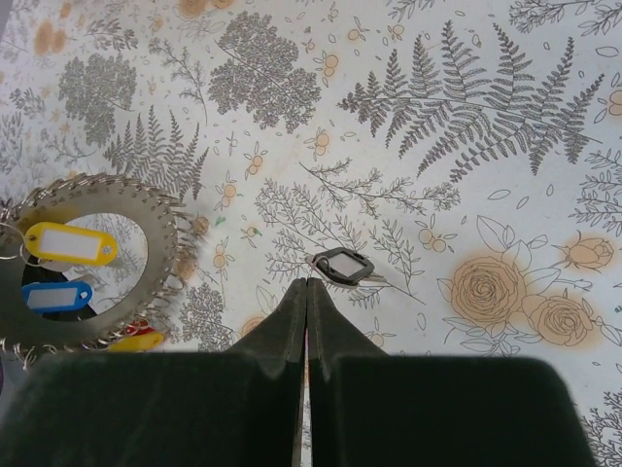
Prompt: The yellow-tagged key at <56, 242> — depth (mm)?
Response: 223 mm.

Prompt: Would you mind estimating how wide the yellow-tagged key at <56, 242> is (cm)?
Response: 2.2 cm.

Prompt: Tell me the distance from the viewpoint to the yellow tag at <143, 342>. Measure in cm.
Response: 32.9 cm.

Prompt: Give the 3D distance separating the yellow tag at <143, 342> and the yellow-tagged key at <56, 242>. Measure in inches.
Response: 5.4 in.

